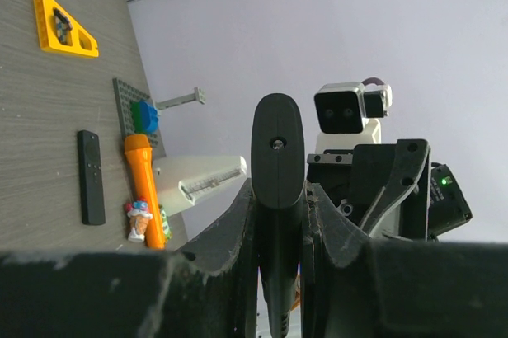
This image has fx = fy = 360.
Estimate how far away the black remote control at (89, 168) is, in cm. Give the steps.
Actual size ≈ 15.1 cm
Edge pixels: (87, 131), (94, 224)
Size in the image = √((94 − 87)² + (224 − 131)²) = 93 px
Distance = focal length × actual size / size in the image = 360 × 15.1 / 93 = 58.5 cm
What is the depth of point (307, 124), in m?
0.891
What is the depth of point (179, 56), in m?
0.908
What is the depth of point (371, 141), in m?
0.317
